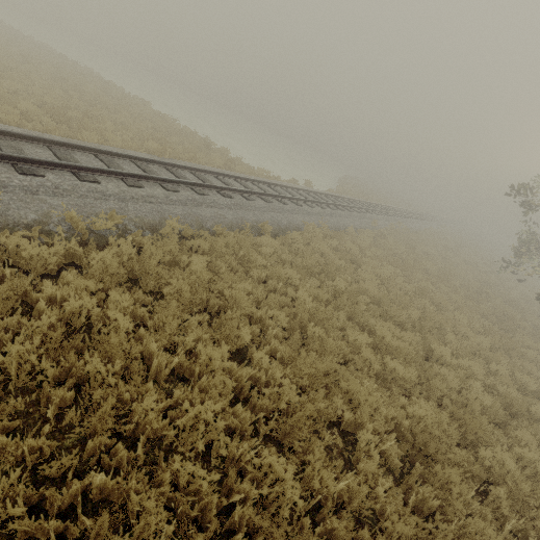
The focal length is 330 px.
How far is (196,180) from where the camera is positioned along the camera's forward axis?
11.7m

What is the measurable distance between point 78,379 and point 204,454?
1.84 m

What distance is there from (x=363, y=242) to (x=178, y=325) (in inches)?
464

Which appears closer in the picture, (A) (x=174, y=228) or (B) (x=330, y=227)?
(A) (x=174, y=228)

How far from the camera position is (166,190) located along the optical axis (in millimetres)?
9411

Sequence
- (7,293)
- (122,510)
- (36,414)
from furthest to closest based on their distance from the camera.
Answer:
1. (7,293)
2. (36,414)
3. (122,510)

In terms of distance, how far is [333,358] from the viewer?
649 cm

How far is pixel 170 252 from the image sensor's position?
7.55 meters

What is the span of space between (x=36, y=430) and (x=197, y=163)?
13.0m

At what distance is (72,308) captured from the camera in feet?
14.8

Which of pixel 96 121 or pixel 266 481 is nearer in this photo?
pixel 266 481

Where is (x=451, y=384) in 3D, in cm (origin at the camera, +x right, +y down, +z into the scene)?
(400, 254, 773)

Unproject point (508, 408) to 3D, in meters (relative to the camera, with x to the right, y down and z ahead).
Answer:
(5.83, 3.40, 8.65)

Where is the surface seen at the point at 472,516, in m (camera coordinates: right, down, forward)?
(2.78, 3.40, 4.84)

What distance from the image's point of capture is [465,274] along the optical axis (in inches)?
840

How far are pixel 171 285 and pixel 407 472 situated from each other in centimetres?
508

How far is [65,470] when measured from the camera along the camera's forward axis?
10.7 feet

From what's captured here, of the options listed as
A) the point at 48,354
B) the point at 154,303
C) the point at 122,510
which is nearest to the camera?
the point at 122,510

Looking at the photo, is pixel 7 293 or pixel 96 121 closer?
pixel 7 293

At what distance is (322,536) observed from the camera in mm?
3934

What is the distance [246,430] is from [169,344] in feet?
5.79
